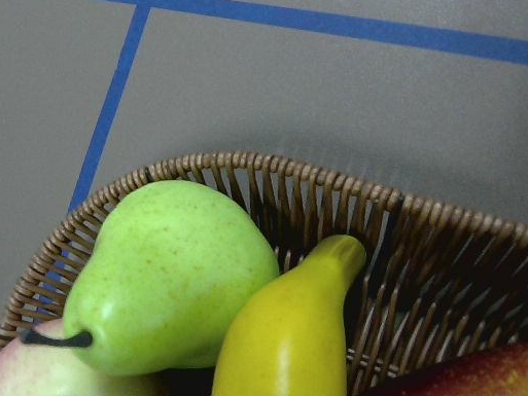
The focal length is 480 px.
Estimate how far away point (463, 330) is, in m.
0.19
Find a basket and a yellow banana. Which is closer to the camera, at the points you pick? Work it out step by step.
Basket: at (443, 290), depth ≈ 18.6 cm
Yellow banana: at (278, 394), depth ≈ 12.4 cm
Depths: 12.4 < 18.6
Closer to the camera: yellow banana
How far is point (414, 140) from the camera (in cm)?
20.7
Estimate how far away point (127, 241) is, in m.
0.16
